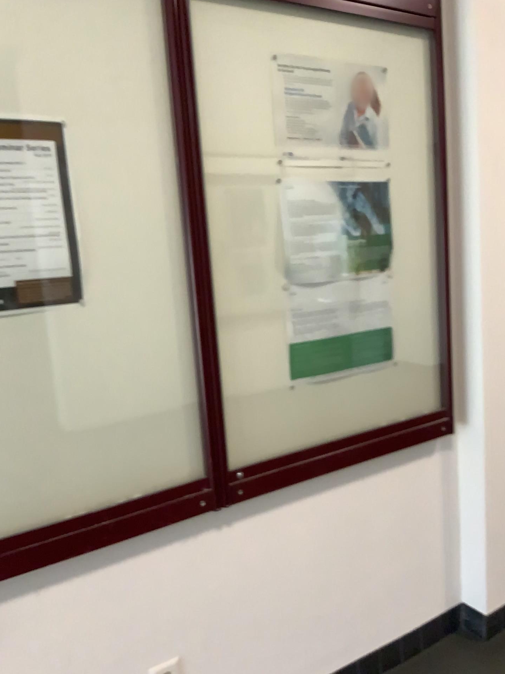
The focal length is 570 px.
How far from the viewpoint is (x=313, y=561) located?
5.91 feet

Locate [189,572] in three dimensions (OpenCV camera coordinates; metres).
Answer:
(-0.17, 0.65, 1.57)

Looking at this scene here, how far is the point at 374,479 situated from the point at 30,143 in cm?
143

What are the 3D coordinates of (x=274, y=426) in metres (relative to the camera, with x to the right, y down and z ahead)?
(0.06, 0.26, 1.65)

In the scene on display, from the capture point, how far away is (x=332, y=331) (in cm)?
173

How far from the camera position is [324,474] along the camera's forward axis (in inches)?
70.4

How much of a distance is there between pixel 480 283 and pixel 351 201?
569 millimetres

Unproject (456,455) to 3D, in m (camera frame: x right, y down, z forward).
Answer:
(0.74, 0.43, 2.06)

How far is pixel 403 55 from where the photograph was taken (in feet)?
5.86

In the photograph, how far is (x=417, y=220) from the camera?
1875 millimetres

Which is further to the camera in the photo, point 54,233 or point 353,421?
point 353,421

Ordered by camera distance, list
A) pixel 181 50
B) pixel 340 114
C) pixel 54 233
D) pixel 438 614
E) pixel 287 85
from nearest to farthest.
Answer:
pixel 54 233
pixel 181 50
pixel 287 85
pixel 340 114
pixel 438 614

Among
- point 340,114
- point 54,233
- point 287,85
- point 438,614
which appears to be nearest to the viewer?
point 54,233

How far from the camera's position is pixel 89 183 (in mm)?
1315

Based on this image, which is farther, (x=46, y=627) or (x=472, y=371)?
(x=472, y=371)

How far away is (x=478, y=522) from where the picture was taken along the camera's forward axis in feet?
6.75

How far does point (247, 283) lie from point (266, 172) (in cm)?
31

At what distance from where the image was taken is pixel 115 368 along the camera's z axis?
1.39 m

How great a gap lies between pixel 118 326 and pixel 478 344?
4.05ft

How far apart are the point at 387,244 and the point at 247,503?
910 mm

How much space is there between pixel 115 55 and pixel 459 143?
115 cm

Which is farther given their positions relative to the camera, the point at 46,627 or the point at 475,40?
the point at 475,40

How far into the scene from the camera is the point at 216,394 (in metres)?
1.51
